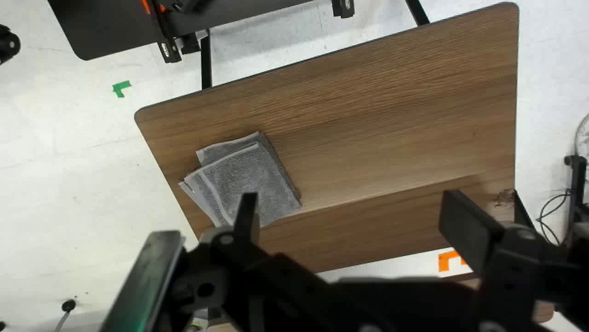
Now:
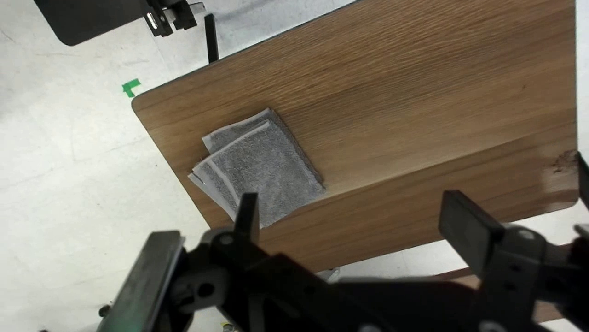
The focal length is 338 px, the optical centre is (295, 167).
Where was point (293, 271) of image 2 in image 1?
on the gripper
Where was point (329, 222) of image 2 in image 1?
[303, 234]
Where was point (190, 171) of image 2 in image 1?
[181, 180]
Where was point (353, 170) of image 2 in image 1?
[327, 190]
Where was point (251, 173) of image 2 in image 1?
[238, 186]
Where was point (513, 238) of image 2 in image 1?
on the gripper
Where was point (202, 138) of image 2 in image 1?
[196, 151]
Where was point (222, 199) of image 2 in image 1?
[208, 207]
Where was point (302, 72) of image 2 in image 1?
[290, 103]
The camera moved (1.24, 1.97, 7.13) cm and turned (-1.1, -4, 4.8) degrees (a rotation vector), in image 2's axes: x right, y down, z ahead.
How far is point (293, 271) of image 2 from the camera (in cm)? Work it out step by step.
Match in image 1: it moves with the camera, so can't triangulate
Depth ≈ 9.0 cm
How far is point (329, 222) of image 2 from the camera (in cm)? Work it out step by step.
Match in image 1: (303, 234)
Lens distortion: small
Corrected for the turn = (303, 234) rotated by (1.1, 4, -4.8) degrees = (332, 226)
Parallax in y = 226 − 222 = 4 px, too small to triangulate
Depth ≈ 62.9 cm
